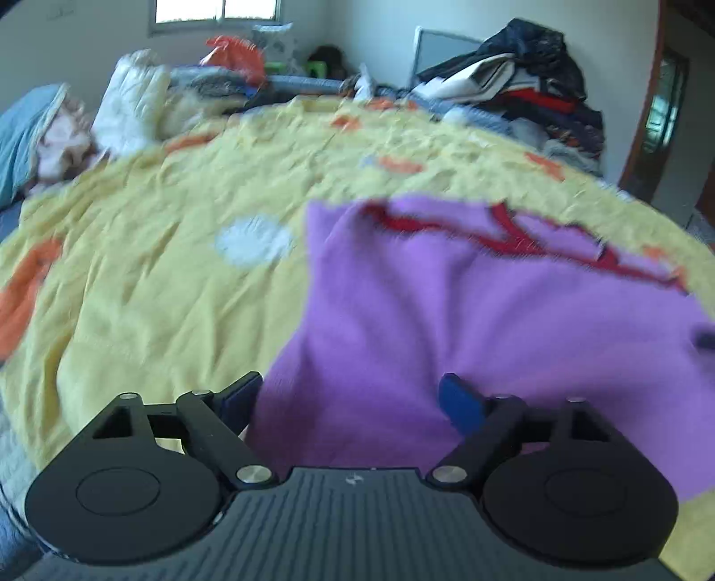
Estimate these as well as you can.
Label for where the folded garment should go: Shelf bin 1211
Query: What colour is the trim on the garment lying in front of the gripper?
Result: Dark red
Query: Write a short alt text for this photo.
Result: A gripper's view of a garment laid out on a bed, with piles of clothes behind it.
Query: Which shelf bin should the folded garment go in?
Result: Shelf bin 1211
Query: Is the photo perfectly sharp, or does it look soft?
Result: It looks somewhat soft and blurry rather than perfectly sharp.
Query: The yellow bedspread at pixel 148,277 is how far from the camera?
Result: About 8 in
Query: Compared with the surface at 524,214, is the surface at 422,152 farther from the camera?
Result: Yes
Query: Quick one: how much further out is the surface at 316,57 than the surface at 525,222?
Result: About 75 in
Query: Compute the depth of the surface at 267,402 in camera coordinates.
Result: About 6 in
